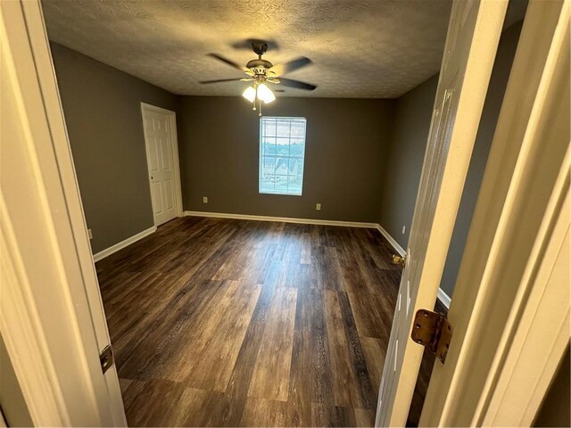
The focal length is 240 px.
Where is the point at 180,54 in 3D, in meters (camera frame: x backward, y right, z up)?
(-2.51, -1.09, 1.65)

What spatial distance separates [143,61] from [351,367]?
3.67m

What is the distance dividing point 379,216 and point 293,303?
9.83 ft

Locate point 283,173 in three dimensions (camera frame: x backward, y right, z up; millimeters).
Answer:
(-4789, -44, 803)

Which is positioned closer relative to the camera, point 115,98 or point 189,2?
point 189,2

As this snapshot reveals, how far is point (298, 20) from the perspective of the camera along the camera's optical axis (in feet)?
5.93

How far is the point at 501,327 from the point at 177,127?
5.18 m

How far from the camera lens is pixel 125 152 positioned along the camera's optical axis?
337cm

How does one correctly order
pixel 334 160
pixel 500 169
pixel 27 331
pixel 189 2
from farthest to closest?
pixel 334 160 > pixel 189 2 > pixel 27 331 > pixel 500 169

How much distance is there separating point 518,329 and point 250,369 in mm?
1622

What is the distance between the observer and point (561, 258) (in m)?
0.33

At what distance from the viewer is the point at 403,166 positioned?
367 centimetres

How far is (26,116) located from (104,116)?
328 centimetres

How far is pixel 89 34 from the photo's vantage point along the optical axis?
215 centimetres

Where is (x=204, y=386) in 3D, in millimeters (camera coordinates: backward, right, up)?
(-1495, -498, -1066)

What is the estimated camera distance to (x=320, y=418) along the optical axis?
1.35 meters

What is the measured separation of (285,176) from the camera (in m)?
4.80

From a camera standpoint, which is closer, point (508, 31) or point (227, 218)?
point (508, 31)

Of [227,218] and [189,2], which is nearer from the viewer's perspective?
[189,2]

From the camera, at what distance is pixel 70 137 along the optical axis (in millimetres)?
2604

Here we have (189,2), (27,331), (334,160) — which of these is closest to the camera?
(27,331)

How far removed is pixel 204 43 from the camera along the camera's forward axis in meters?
2.22

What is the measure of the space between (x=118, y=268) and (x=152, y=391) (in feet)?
6.11
